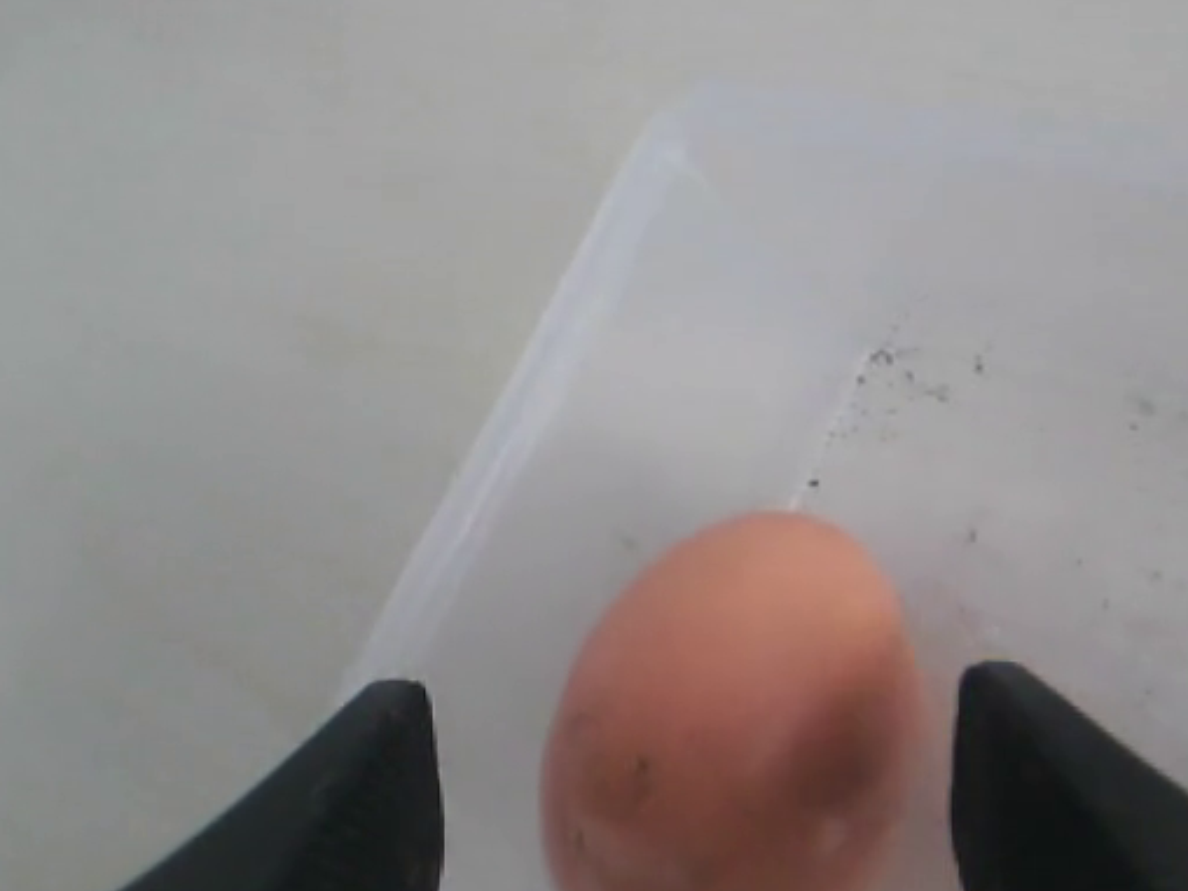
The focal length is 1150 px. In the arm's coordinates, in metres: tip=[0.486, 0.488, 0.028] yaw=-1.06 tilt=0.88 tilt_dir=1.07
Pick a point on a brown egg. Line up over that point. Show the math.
Brown egg: at (735, 744)
Going straight down, the gripper lands at: (716, 768)
Gap right in the picture ≈ 0.002 m
Gap up in the picture ≈ 0.002 m
Picture right, in the arm's axes = (cos(yaw), sin(yaw)) = (cos(-1.06), sin(-1.06)) = (0.489, -0.872)
Picture up, in the arm's axes = (-sin(yaw), cos(yaw)) = (0.872, 0.489)
Move = gap right × picture right + gap up × picture up = 0.002 × (0.489, -0.872) + 0.002 × (0.872, 0.489) = (0.003, -0.001) m
New position = tip + move = (0.486, 0.488) + (0.003, -0.001) = (0.489, 0.487) m
Distance to move = √(0.003² + (-0.001)²) = 0.003 m
Lined up to begin with (within 0.02 m)? 0.003 < 0.02, so yes
